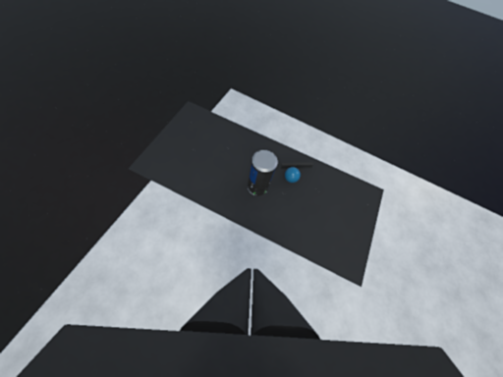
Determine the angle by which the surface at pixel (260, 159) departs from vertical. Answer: Approximately 89°
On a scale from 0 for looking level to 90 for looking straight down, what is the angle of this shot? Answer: Approximately 65°
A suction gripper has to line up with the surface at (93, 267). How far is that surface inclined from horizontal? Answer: Approximately 0°
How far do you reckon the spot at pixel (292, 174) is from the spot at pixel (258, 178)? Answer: Approximately 0.121 m
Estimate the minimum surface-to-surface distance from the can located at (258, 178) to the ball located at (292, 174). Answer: Approximately 0.049 m
